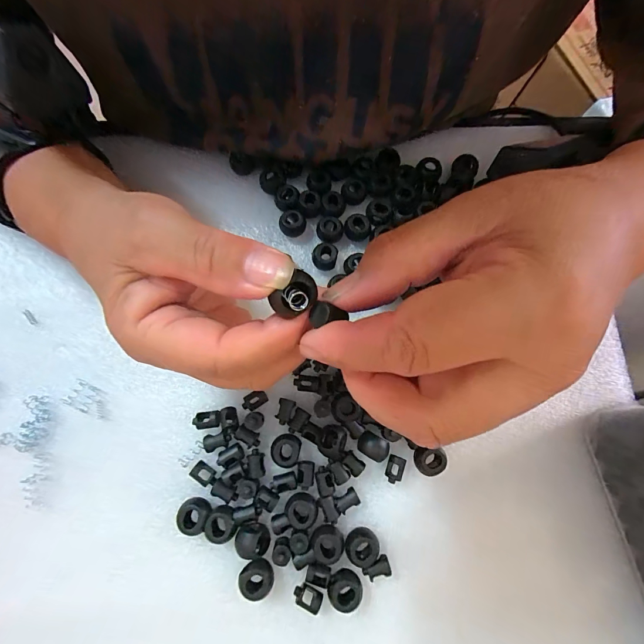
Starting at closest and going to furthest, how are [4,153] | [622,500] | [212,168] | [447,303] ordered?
[447,303], [4,153], [622,500], [212,168]

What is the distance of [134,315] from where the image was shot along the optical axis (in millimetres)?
124

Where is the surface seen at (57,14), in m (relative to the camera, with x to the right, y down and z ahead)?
(-0.138, -0.160, 0.172)

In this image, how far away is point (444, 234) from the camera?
10.8 cm

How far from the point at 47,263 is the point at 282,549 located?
9.13 inches

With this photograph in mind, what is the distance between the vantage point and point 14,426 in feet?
0.629

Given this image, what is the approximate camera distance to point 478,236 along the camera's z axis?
105mm

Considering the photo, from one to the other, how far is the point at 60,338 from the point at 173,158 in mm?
139

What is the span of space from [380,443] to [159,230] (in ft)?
0.498

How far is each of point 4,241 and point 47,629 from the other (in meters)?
0.228

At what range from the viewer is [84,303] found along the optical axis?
0.215 m

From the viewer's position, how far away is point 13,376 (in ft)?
0.657

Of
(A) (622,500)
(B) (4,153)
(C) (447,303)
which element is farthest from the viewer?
(A) (622,500)

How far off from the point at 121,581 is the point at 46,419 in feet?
0.326

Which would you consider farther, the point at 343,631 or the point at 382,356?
the point at 343,631

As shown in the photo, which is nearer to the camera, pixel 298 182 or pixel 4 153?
pixel 4 153

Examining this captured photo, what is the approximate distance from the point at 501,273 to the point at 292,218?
0.507ft

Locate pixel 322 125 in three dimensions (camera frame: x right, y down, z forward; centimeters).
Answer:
(0.1, -12.4, 20.8)

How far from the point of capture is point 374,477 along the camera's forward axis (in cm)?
19.2

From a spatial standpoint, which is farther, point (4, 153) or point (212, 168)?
point (212, 168)

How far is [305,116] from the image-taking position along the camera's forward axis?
0.683 feet

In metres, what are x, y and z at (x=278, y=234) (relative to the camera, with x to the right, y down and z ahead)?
(-0.030, -0.060, 0.228)

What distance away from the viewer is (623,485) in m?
0.178
